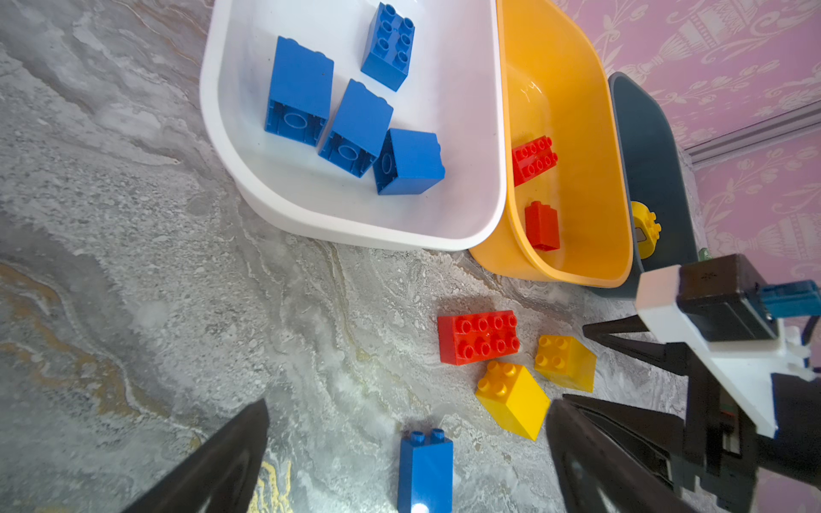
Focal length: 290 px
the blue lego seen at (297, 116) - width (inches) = 1.2
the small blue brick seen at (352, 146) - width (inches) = 1.2
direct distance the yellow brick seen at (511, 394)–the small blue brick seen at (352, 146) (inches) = 7.5
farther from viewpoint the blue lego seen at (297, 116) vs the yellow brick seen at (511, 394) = yellow brick
